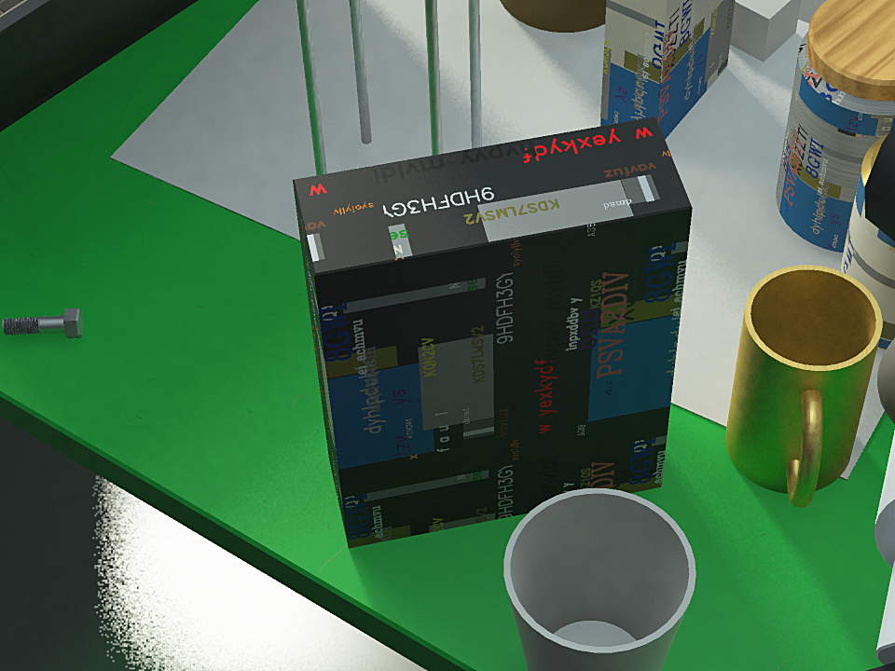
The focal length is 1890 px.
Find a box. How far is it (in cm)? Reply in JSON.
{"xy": [495, 324], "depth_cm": 85.4}
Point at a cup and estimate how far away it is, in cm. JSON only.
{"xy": [598, 582], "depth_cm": 91.7}
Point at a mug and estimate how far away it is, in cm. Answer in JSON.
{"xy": [799, 393], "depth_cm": 91.7}
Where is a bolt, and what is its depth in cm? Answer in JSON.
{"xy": [47, 324], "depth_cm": 105.5}
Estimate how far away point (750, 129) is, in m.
1.149
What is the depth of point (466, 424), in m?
0.909
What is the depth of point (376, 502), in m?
0.944
